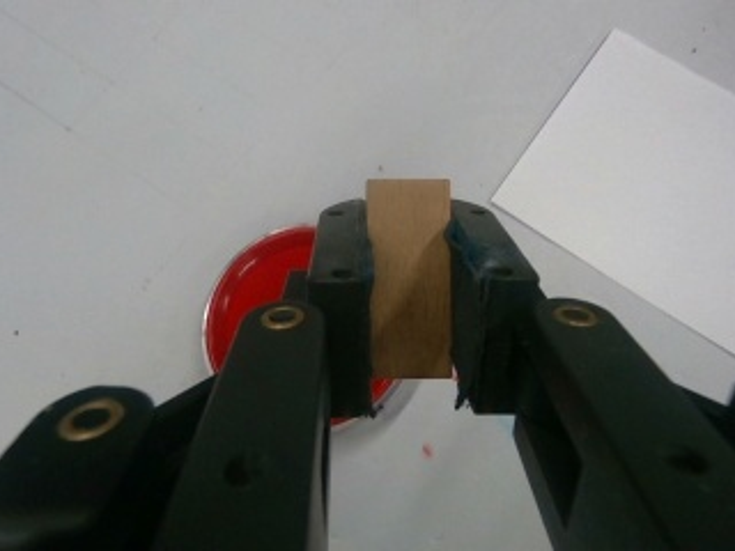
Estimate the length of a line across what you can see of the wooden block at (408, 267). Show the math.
Physical size ≈ 3.9 cm
Edges: (407, 179), (410, 377)
Size in pixels = √((410 − 407)² + (377 − 179)²) = 198 px
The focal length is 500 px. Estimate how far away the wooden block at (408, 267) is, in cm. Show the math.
Depth = focal length × physical size / size in pixels = 500 × 3.9 / 198 = 9.8 cm
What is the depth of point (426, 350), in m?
0.101
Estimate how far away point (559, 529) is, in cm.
6.9
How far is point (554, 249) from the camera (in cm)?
20.1
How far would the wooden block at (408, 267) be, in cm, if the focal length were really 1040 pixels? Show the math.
Depth = focal length × physical size / size in pixels = 1040 × 3.9 / 198 = 20.5 cm
